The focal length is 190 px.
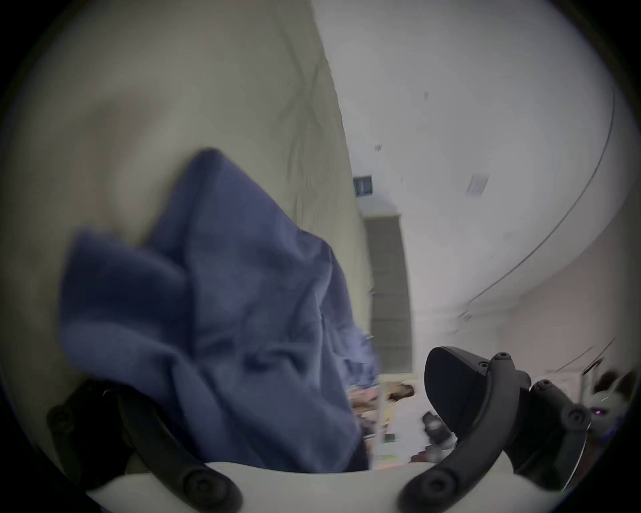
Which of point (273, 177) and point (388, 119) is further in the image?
point (388, 119)

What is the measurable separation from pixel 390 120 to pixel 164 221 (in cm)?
113.2

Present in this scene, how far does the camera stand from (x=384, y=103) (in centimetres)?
72.3

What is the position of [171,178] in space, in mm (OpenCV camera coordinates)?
(-79, -42, 75)

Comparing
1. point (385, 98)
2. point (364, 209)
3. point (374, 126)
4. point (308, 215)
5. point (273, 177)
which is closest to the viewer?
point (273, 177)

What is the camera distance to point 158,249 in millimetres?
69

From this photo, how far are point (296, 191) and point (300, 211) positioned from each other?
26mm

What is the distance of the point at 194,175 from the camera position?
0.085 m

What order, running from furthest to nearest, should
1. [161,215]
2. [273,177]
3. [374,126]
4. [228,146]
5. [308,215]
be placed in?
[374,126], [308,215], [273,177], [228,146], [161,215]

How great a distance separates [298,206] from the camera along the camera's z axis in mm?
236

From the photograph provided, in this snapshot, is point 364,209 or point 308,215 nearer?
point 308,215

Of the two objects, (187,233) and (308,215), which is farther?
(308,215)

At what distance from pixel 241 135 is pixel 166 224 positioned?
0.342ft

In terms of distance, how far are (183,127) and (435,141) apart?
1.280 meters

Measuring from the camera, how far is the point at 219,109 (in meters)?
0.102

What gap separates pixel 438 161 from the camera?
98.3 cm

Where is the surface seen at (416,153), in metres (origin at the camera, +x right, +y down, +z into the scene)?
(0.601, -0.653, 0.978)

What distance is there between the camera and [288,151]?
21.5 centimetres

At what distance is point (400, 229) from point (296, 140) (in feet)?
4.095

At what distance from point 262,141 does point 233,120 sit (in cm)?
4.3

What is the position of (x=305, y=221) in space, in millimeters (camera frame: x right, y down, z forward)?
(-21, -48, 254)

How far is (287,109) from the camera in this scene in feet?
0.709

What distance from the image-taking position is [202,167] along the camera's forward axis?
87 mm
